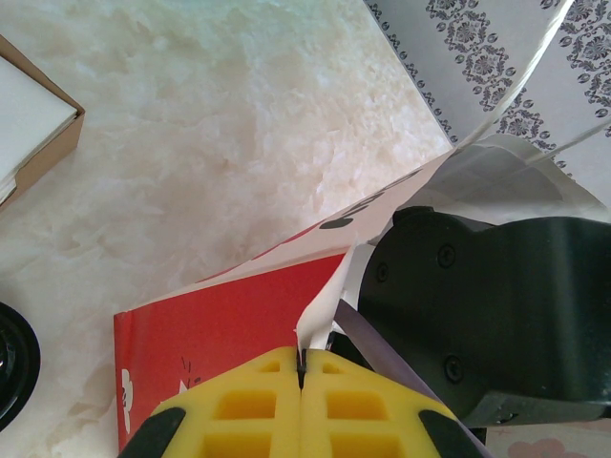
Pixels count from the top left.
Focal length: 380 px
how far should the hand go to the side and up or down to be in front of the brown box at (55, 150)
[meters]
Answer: left 0.173 m, then up 0.009 m
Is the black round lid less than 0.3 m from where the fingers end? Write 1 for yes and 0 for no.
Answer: 1
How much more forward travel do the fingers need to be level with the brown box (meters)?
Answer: 0.189 m
